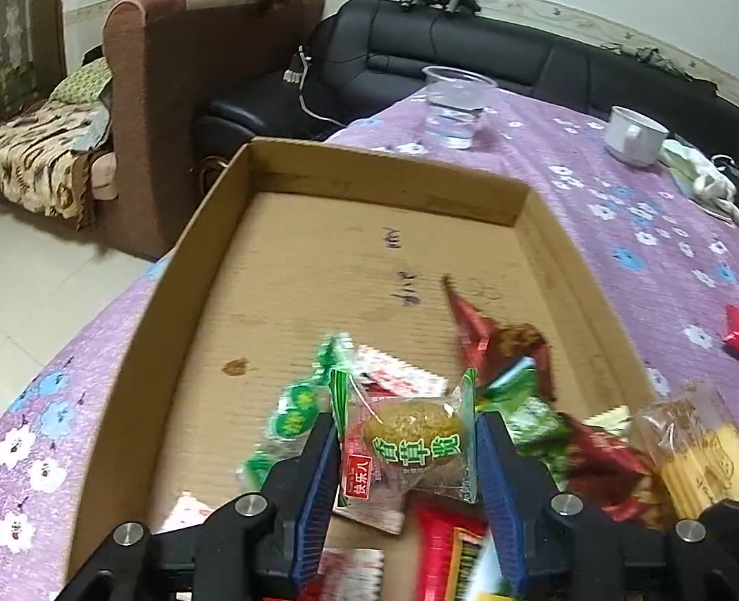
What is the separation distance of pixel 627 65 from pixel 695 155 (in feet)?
3.576

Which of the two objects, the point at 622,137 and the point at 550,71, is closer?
the point at 622,137

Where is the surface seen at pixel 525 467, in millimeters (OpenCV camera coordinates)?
(35, 38, 87)

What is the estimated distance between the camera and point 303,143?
0.269m

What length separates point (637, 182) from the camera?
0.437 metres

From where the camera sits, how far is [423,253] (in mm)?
256

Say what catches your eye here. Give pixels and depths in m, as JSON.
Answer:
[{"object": "plastic cup", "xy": [456, 106], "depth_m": 0.391}, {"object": "green-labelled cake packet", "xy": [410, 447], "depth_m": 0.109}, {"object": "cardboard tray", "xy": [165, 303], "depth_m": 0.165}]

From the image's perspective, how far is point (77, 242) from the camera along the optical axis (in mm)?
1471

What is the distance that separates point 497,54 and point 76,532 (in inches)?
62.40

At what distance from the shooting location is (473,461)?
0.109m

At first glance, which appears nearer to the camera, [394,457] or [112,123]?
[394,457]

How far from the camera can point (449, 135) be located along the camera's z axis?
413 mm

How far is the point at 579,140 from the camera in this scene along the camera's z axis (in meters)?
0.512

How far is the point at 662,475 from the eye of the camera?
0.099m

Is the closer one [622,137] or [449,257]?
[449,257]

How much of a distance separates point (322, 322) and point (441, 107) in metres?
0.298

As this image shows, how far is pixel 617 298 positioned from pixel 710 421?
0.162 meters

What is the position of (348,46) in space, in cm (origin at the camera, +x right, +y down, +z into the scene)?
(-9.9, -94.7, 139.3)
